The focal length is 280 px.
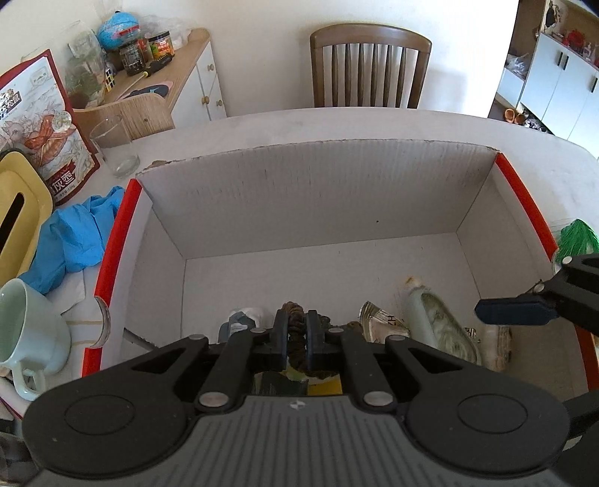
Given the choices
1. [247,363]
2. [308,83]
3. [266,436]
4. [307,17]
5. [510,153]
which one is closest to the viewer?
[266,436]

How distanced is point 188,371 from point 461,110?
1.512 metres

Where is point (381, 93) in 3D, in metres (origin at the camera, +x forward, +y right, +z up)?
(0.946, 0.332, 0.613)

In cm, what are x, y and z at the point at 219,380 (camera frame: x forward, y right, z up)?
(6.9, -2.1, -3.6)

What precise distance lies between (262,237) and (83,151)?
0.341 meters

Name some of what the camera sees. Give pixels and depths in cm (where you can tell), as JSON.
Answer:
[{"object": "dish", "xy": [438, 322], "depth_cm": 17.0}, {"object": "chair", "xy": [370, 34], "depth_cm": 73.1}, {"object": "pale green mug", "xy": [26, 330]}, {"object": "brown braided rope", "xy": [293, 311]}, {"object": "white cardboard box", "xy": [318, 187], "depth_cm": 20.4}]

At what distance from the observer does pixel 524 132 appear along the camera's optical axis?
0.389m

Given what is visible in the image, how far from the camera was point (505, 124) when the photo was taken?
1.302 feet

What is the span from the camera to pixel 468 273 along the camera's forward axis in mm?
235

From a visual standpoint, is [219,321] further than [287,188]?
Yes

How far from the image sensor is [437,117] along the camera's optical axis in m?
0.391

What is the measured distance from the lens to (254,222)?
22.7 centimetres

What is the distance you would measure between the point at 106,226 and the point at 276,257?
0.633ft

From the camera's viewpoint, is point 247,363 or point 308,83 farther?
point 308,83

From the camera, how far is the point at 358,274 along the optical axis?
243mm

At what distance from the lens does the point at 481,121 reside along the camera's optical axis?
0.395m

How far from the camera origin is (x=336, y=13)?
0.716 m

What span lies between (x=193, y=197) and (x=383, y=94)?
3.392ft
